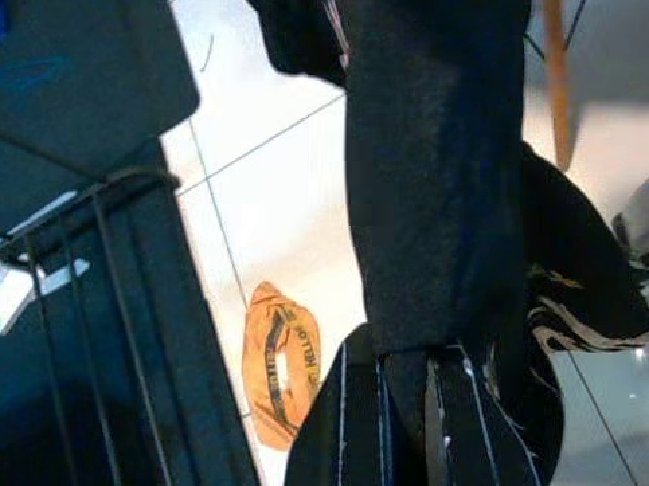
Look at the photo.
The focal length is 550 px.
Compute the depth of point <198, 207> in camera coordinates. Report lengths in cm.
124.2 centimetres

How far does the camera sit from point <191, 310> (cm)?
115.8 centimetres

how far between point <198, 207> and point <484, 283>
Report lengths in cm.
119.1 centimetres

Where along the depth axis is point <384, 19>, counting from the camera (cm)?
12.0 centimetres

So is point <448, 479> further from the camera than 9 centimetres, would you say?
No

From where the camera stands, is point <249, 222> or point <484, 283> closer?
Point <484, 283>

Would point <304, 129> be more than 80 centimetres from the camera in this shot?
Yes

